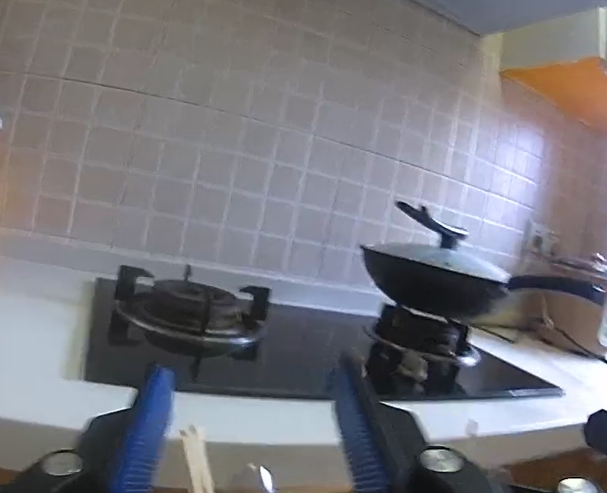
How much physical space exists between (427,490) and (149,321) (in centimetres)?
55.5

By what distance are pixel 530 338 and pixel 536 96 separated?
694 mm

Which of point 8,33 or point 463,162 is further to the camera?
point 463,162

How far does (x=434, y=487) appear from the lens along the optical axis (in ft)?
0.236

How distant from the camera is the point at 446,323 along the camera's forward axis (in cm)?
78.8

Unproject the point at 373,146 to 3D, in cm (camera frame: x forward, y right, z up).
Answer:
(103.9, 16.1, 22.5)

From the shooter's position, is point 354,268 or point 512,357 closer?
point 512,357

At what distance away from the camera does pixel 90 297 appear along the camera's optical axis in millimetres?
646

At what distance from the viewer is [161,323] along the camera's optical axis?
58.5 centimetres

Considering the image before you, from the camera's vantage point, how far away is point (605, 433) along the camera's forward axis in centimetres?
17.5

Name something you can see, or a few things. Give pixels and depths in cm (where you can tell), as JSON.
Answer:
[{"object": "white counter", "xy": [26, 348], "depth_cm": 40.9}, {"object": "clear-looking spoon bowl", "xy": [261, 485]}]

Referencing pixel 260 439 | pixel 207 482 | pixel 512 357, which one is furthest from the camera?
pixel 512 357

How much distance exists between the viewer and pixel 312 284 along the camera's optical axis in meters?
1.022

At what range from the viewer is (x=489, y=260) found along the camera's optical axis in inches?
48.30

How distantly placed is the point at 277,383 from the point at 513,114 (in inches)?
42.06

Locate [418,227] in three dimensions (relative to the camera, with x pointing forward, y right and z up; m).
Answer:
(1.117, 0.279, 0.048)

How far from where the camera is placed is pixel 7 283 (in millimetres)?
600

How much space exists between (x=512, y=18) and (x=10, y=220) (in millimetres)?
1209
